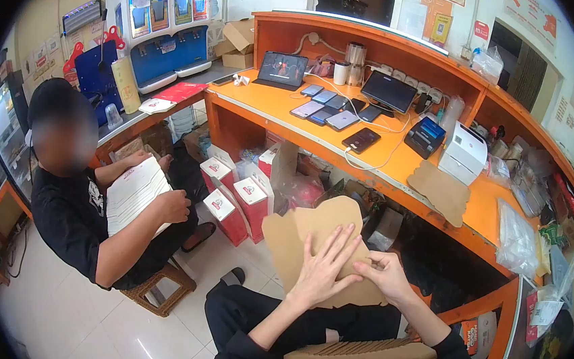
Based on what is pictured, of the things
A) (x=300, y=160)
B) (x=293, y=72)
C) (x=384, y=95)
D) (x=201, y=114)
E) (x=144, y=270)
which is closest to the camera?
(x=144, y=270)

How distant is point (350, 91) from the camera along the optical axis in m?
1.091

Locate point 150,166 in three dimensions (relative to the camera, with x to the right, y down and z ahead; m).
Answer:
(-0.559, -0.052, 0.715)

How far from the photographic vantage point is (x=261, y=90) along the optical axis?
1.004 meters

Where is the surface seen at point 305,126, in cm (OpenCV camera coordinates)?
(6.9, -20.0, 76.4)

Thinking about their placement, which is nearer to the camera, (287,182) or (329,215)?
(329,215)

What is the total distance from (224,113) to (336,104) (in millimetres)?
716

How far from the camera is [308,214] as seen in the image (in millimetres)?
388

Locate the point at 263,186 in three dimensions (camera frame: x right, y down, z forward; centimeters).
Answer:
(-12.9, 4.0, 114.4)

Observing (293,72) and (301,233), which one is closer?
(301,233)

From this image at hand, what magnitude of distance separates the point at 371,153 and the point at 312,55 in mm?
1100

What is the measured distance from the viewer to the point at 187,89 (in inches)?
39.35

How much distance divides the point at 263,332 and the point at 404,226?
1199 millimetres

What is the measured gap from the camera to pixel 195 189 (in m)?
1.441

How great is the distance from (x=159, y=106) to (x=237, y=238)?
0.904 metres

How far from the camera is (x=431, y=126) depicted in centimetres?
70.0

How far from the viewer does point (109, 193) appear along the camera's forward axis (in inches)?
25.41

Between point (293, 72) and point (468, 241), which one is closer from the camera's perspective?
point (468, 241)

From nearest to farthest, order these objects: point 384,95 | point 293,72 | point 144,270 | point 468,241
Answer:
point 468,241 → point 144,270 → point 384,95 → point 293,72

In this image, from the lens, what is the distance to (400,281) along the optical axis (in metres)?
0.260

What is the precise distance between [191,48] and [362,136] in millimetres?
1286

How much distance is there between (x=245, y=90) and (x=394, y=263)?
988mm

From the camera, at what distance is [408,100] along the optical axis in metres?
0.836
